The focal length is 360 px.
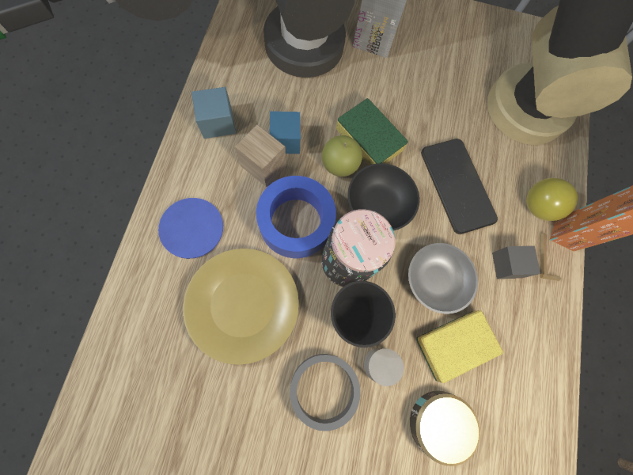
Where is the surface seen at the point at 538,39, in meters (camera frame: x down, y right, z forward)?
(-0.294, 0.329, 0.529)

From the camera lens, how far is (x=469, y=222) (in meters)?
0.564

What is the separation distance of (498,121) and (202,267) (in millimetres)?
541

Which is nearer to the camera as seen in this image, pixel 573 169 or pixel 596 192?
pixel 573 169

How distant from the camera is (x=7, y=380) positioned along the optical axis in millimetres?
1113

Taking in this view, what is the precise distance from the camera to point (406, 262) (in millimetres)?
549

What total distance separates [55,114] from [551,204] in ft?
5.355

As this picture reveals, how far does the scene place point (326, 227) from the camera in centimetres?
50.5

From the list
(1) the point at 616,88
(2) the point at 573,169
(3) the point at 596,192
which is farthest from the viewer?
(3) the point at 596,192

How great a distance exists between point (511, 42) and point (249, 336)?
0.707 meters

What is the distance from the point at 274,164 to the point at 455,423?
43.0 centimetres

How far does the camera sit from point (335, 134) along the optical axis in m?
0.599

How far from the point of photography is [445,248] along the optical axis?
1.758 ft

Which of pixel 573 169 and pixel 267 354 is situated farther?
pixel 573 169

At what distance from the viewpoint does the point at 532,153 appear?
0.613m

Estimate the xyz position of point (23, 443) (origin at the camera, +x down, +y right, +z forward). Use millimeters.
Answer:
(620, -882, 1072)

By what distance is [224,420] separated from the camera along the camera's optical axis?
0.477 meters
